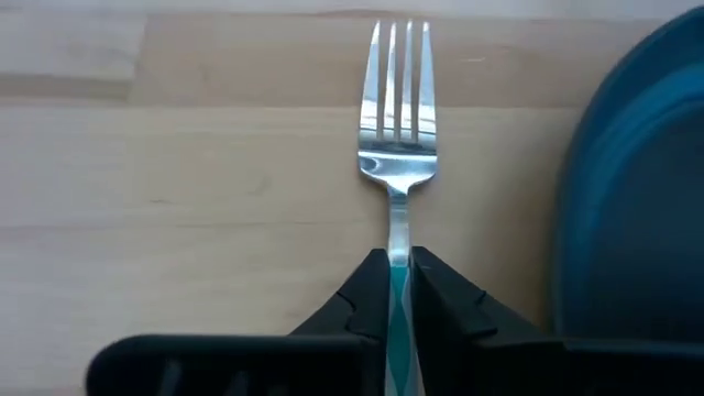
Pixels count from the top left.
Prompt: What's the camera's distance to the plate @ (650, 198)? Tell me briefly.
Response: Around 12.1 cm.

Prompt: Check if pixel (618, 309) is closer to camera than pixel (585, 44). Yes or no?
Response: Yes.

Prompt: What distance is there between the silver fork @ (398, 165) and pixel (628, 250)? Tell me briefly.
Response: It's about 8.1 cm.

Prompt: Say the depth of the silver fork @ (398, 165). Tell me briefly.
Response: Roughly 12.7 cm from the viewpoint.

